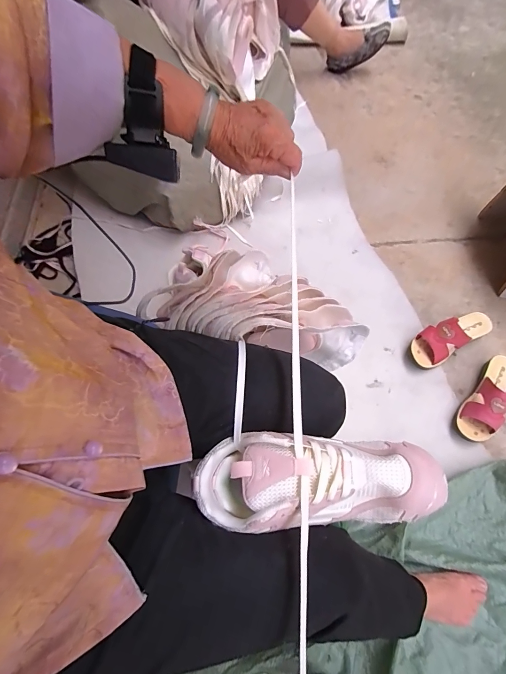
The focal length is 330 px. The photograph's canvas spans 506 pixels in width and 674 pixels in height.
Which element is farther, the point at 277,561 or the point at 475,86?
the point at 475,86

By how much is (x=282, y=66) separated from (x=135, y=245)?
674mm

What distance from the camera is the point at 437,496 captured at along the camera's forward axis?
320 mm

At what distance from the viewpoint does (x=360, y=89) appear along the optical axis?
1.292 m

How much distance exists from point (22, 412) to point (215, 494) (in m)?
0.235

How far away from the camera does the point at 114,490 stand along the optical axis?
214 millimetres

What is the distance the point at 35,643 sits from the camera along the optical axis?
24.1 centimetres

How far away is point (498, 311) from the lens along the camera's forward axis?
2.742ft

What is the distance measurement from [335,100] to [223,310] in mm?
1206

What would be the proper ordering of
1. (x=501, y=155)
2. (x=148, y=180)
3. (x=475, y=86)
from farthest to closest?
(x=475, y=86) → (x=501, y=155) → (x=148, y=180)

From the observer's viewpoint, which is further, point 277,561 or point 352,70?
point 352,70

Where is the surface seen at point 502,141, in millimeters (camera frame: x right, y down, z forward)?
(862, -655, 1174)

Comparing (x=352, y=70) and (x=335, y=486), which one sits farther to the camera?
(x=352, y=70)

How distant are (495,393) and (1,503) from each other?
31.52 inches

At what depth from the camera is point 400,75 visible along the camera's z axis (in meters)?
1.358

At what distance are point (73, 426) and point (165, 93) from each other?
304 mm

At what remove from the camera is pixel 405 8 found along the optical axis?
158.3cm

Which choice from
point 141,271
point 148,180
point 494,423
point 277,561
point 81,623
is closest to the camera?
point 81,623

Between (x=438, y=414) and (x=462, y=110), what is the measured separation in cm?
116.4

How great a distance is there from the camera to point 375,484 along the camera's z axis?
1.024ft

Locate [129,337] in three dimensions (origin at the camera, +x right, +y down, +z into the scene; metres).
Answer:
(-0.124, 0.005, 0.352)

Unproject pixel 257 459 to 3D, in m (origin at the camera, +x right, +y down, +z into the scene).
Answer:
(0.005, 0.128, 0.329)

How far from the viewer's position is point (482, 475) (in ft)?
2.086
